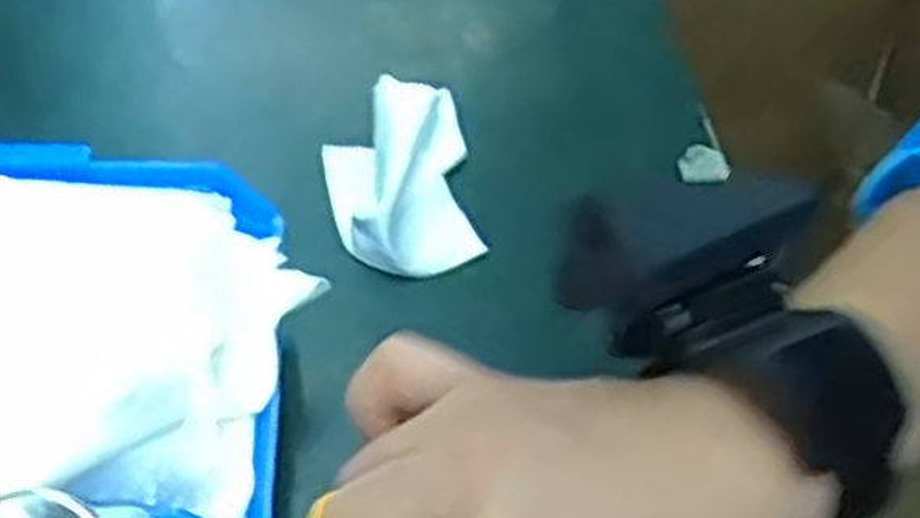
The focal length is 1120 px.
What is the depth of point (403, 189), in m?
0.422
